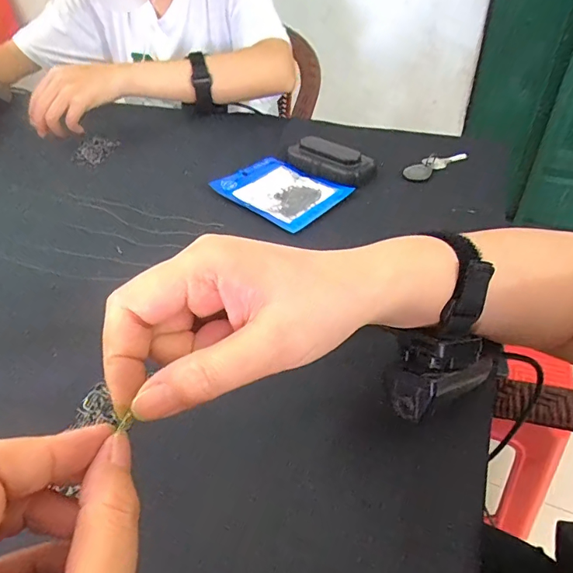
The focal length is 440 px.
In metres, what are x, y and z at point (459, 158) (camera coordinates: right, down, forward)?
(0.205, -0.151, 0.516)

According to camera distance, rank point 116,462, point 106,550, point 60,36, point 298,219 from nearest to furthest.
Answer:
point 106,550, point 116,462, point 298,219, point 60,36

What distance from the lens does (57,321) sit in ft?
2.442

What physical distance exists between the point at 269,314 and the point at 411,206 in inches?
14.29

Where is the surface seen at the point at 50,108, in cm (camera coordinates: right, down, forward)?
(-32.0, -24.2, 59.2)

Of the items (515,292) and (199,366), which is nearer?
(199,366)

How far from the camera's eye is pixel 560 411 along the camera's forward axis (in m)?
0.394

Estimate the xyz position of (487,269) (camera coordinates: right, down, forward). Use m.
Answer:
(0.111, -0.010, 0.240)

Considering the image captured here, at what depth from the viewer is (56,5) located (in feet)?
2.666

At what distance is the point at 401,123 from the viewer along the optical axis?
1.836m

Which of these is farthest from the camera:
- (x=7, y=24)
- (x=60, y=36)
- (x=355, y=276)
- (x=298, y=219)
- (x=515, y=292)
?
(x=7, y=24)

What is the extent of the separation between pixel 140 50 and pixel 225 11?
0.202 metres

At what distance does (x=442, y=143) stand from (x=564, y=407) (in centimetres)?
36.5

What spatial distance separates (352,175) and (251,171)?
0.124m

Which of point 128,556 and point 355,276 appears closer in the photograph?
point 128,556

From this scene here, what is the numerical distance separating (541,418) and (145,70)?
632 millimetres

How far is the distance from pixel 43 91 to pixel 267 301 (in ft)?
1.903

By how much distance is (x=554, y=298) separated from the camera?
281mm

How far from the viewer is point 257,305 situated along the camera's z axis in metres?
0.182

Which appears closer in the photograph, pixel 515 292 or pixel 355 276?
pixel 355 276

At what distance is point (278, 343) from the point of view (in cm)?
17.4

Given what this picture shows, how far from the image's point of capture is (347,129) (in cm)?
63.3

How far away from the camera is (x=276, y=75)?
65.6 cm
